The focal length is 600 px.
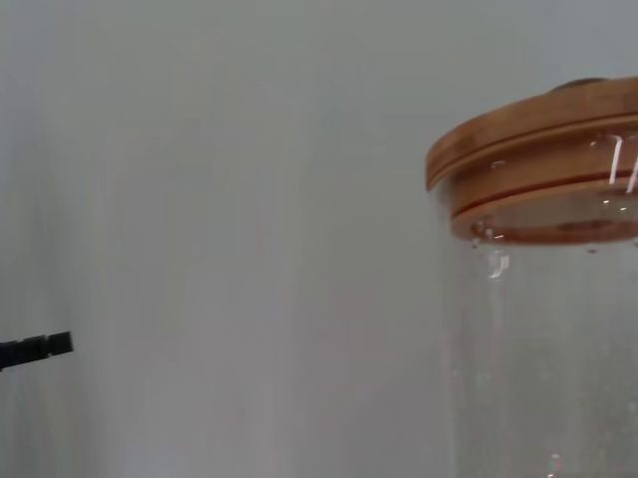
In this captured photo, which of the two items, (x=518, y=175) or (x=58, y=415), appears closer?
(x=518, y=175)

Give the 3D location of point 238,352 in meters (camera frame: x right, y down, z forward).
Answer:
(-0.055, 0.070, 0.379)

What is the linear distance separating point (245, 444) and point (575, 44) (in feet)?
1.005

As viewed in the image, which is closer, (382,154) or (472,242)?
(472,242)

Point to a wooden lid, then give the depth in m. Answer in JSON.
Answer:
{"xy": [538, 150], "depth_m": 0.219}

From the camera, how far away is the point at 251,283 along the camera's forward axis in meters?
0.381

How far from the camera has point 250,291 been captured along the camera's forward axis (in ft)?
1.250

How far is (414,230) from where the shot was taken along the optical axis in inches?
14.18

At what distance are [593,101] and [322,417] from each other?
0.779 feet

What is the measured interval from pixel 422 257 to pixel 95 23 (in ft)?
0.917

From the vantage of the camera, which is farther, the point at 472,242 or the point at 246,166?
the point at 246,166

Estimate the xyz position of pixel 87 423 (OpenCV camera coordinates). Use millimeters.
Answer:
(-155, 119, 397)

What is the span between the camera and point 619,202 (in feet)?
0.742

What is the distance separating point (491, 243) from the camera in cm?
26.3

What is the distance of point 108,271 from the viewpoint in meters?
0.405

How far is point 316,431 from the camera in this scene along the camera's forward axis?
361mm

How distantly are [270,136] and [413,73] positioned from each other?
3.83 inches

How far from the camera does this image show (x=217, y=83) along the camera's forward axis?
40.0cm
